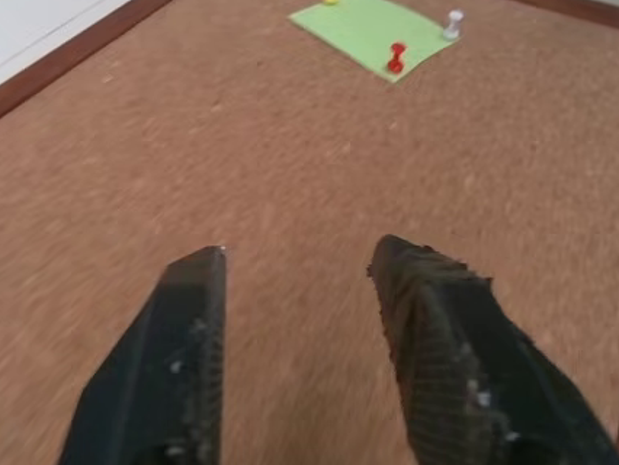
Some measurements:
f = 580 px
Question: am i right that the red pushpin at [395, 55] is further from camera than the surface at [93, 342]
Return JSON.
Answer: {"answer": true}

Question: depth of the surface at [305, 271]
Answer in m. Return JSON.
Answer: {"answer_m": 0.194}

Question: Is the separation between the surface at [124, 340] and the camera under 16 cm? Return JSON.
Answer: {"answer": true}

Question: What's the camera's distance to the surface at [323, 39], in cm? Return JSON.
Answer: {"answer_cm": 28.3}

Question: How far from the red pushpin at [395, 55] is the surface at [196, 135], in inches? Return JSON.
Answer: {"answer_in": 3.8}

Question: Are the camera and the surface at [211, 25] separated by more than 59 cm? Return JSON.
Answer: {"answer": false}

